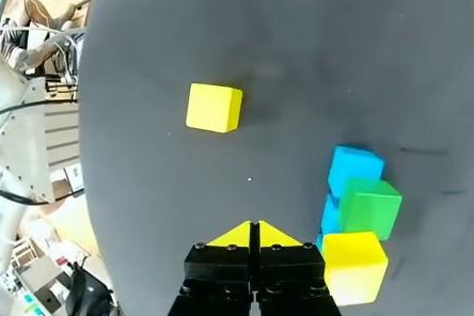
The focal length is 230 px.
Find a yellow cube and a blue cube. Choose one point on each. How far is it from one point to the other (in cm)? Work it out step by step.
Yellow cube: at (215, 106), depth ≈ 14.6 cm
Blue cube: at (352, 162), depth ≈ 13.7 cm
Offset in the image plane ≈ 9.7 cm
Depth offset = 14.6 - 13.7 = 0.9 cm
Total distance = √(offset in the image plane² + depth offset²) = √(9.7² + 0.9²) = 9.7 cm
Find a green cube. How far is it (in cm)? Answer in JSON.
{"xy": [370, 203], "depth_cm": 11.0}
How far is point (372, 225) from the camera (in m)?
0.11
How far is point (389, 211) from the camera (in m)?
0.11
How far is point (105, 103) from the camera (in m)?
0.20
